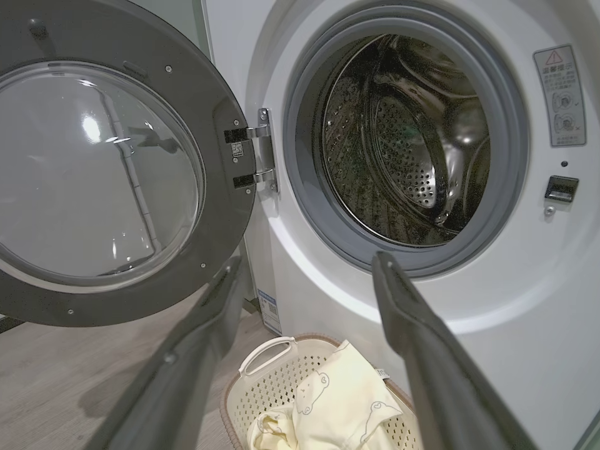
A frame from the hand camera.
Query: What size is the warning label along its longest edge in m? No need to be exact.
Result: 0.08 m.
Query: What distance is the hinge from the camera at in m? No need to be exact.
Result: 0.52 m.
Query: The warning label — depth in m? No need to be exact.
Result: 0.24 m.
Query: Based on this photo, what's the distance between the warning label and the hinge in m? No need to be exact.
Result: 0.40 m.
